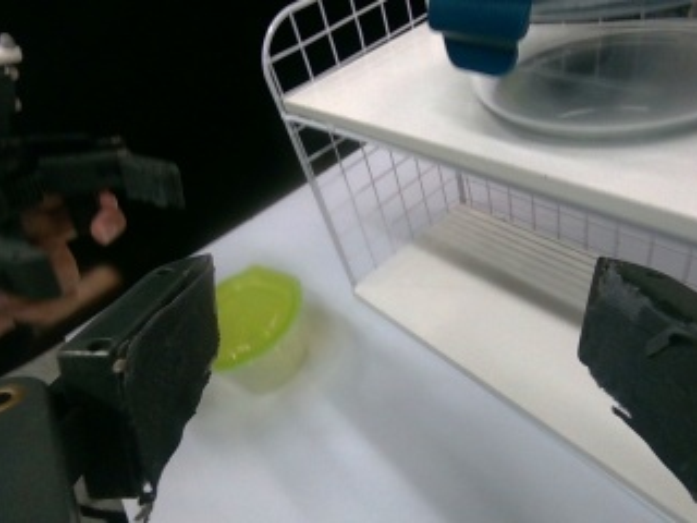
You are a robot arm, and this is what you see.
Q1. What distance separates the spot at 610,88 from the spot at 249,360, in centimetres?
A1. approx. 27.7 cm

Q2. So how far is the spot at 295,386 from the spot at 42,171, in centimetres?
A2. approx. 23.9 cm

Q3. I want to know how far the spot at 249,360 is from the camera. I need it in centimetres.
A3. approx. 34.5 cm

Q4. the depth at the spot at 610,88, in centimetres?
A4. approx. 21.0 cm

